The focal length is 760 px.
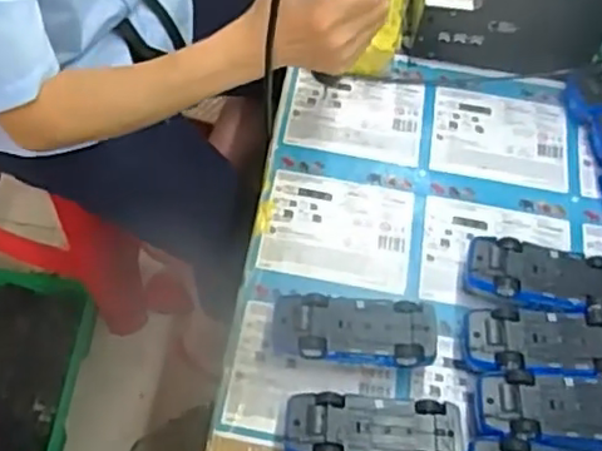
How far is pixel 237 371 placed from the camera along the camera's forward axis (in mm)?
616

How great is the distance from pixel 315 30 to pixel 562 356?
32.1 cm

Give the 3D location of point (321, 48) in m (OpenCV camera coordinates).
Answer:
(0.017, -0.146, 0.620)

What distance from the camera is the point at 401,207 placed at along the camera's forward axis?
2.331 ft

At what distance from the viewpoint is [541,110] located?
0.784m

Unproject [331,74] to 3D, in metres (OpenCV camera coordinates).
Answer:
(0.026, -0.133, 0.661)

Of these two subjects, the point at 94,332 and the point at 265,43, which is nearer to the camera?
the point at 265,43

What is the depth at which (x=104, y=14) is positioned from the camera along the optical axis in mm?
893

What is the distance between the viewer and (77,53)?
0.863 meters

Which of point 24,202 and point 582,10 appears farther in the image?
point 24,202

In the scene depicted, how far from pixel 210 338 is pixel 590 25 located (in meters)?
0.799

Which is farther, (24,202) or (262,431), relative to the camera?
(24,202)

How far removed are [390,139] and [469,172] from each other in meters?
0.082

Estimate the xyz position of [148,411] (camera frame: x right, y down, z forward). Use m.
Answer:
(-0.260, 0.315, 1.283)

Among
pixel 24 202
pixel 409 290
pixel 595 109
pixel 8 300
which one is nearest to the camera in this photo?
pixel 409 290

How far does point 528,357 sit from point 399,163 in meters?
0.226

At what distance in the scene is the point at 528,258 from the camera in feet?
2.130

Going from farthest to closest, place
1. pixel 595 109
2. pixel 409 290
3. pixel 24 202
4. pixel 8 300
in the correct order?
pixel 24 202, pixel 8 300, pixel 595 109, pixel 409 290

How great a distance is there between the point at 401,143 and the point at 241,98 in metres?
0.492

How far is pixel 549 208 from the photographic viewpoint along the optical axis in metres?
0.722

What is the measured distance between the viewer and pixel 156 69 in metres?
0.673

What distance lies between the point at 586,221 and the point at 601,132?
9.5cm

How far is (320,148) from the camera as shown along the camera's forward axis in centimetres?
74.2
